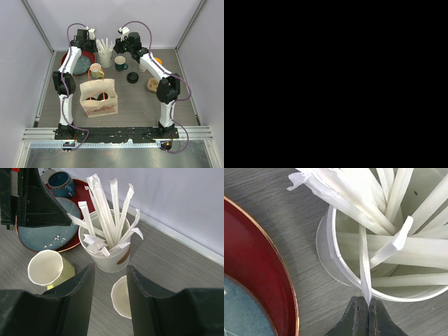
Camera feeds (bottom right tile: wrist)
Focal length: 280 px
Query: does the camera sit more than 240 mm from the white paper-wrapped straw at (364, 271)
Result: no
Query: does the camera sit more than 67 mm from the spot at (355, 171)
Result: yes
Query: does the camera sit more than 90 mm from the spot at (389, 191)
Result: yes
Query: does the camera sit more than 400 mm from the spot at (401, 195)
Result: no
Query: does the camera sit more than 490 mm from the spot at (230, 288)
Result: no
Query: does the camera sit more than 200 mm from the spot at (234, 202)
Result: yes
